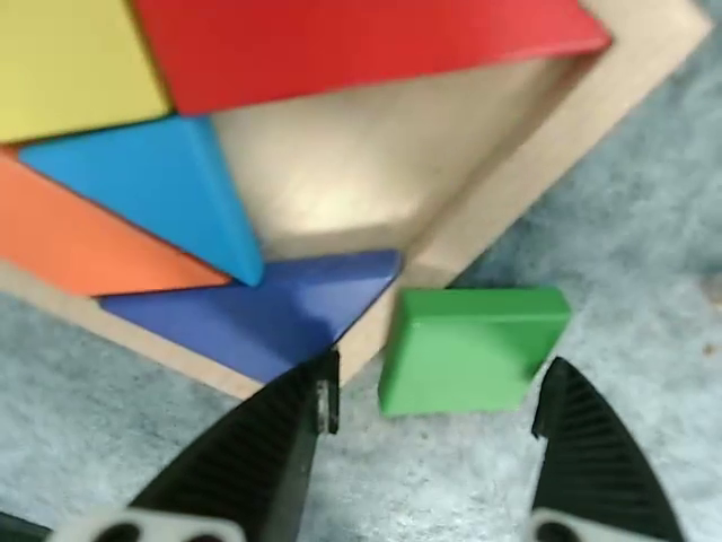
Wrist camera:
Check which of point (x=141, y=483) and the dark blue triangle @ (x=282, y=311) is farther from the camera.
Point (x=141, y=483).
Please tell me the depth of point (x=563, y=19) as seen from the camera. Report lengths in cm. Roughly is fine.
7 centimetres.
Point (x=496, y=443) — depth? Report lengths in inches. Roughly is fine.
6 inches.
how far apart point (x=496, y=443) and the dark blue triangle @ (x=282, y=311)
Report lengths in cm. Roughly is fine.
8 centimetres.
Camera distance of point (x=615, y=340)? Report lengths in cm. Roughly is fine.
12 centimetres.
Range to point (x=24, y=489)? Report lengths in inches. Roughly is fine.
7 inches.
